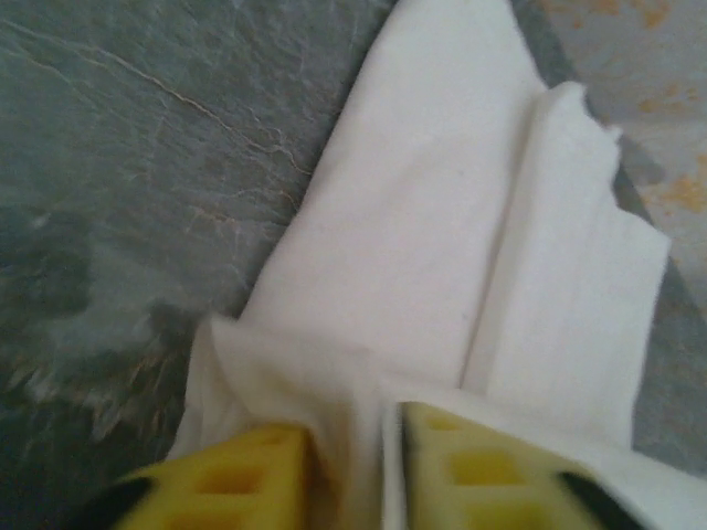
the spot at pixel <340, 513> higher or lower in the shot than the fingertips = lower
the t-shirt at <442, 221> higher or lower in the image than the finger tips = higher
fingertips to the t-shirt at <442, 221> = 3 centimetres right, then 2 centimetres up, then 6 centimetres forward
